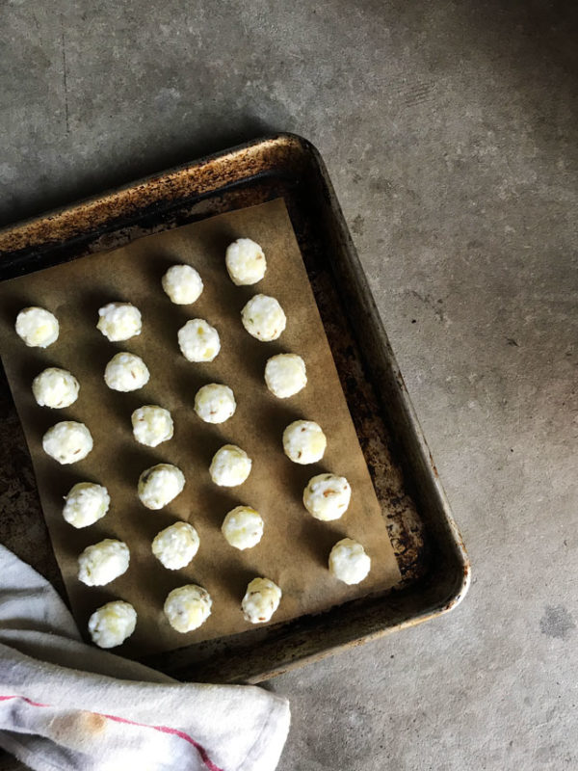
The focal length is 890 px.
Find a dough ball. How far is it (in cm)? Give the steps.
Position in the image: (103, 562)
Edge pixels: (78, 578), (127, 546)
Span in pixels = sqrt((127 - 78)**2 + (578 - 546)**2) = 59 px
Real span ~ 3.8 cm
Distance from the camera = focal length * real span / span in pixels = 890 * 3.8 / 59 = 57.3 cm
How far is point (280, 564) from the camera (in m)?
0.594
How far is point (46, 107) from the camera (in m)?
0.655
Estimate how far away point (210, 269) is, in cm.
61.1
